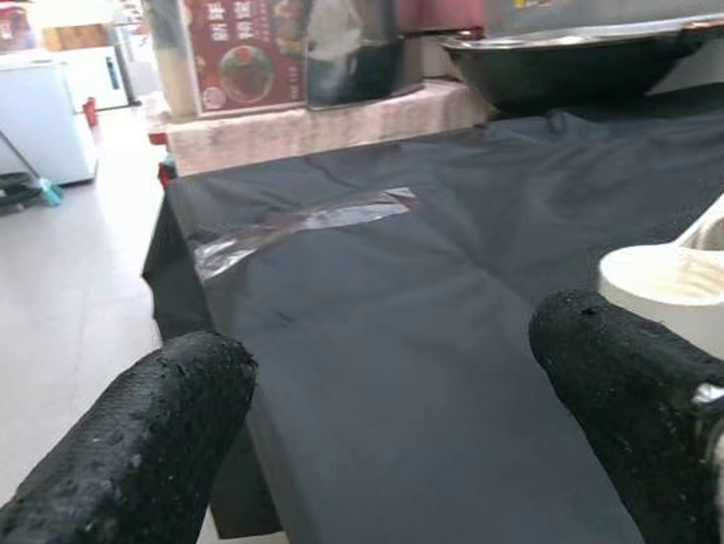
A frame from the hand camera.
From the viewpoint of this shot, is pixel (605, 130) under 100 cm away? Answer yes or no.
Yes.

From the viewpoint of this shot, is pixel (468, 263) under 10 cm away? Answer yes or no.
No.

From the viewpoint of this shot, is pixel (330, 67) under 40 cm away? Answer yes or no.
No.

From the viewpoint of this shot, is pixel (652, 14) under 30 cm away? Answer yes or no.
No.

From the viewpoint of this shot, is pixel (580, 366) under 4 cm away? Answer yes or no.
No.

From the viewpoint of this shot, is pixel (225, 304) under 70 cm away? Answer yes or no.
Yes.

